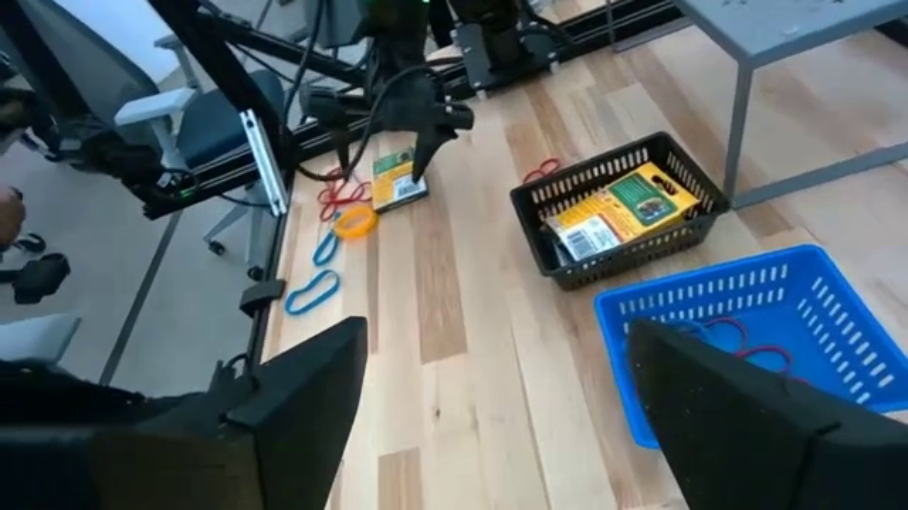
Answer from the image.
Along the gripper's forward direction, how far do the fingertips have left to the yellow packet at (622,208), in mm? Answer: 306 mm
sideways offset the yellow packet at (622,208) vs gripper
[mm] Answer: 139 mm right
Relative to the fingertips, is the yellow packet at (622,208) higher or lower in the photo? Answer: higher
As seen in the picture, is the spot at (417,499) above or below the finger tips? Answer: below
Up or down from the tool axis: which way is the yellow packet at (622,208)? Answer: down
